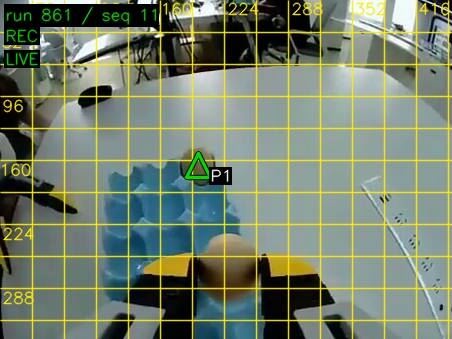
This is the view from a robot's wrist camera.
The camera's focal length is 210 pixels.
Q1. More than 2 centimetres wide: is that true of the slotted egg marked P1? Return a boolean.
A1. True

